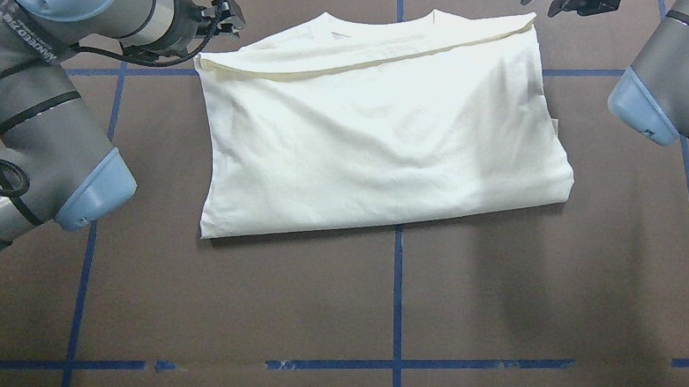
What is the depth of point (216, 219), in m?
0.795
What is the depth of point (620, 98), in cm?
58.9
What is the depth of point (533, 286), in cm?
79.2
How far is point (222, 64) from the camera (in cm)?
86.6
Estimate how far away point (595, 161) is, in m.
0.854
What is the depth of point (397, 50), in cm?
89.4
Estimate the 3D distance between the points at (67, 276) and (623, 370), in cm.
70.9
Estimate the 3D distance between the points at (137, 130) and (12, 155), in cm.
33.3
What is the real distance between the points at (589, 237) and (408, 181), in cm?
25.1
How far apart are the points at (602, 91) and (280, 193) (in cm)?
47.8
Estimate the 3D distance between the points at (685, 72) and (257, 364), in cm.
58.6
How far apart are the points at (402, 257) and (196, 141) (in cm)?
33.1
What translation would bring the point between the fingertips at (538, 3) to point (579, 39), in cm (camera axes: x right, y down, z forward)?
8.2, 2.9, 10.3
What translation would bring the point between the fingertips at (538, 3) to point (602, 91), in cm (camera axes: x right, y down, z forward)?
10.7, 11.0, 7.0
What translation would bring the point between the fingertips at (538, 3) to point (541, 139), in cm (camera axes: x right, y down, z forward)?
0.8, 18.1, 2.1
